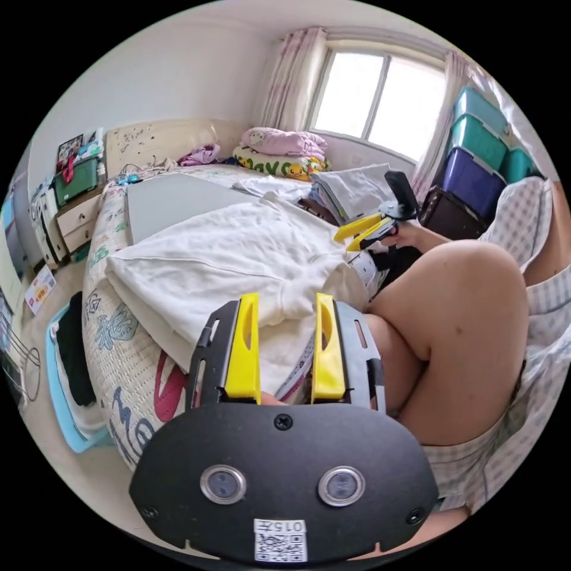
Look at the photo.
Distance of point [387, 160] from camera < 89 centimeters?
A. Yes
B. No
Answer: B
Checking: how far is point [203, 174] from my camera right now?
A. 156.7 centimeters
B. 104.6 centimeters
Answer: B
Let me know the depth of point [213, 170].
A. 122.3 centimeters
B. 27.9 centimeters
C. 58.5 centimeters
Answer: A
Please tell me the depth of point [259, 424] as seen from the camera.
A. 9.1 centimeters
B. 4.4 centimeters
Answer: B
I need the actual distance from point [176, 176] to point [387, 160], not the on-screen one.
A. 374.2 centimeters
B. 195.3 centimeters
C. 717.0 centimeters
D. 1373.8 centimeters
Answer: B
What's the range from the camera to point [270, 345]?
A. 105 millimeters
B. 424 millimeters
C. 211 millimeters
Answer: C
